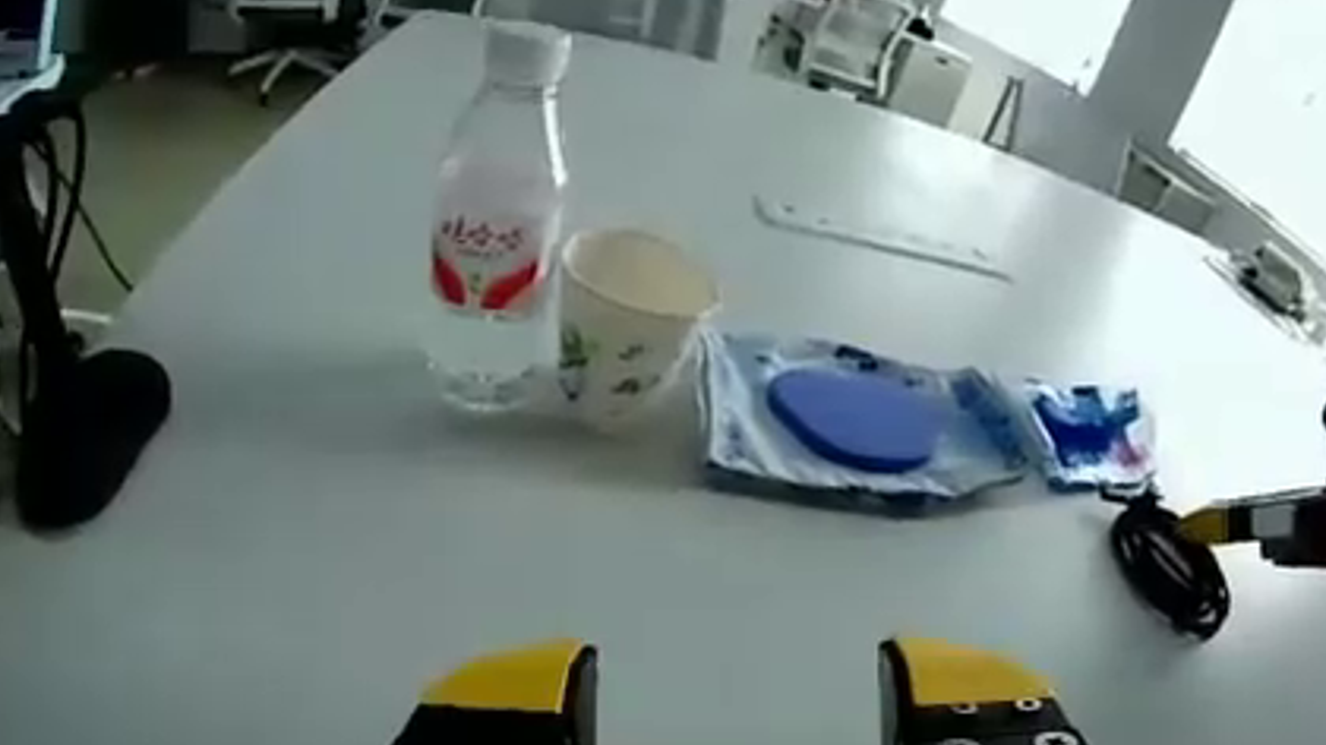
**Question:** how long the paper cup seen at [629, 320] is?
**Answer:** 8.6cm.

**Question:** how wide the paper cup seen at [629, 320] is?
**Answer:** 6.2cm.

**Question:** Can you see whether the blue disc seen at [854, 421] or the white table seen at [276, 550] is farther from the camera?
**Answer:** The blue disc.

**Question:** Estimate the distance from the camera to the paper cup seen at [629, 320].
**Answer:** 26.9cm.

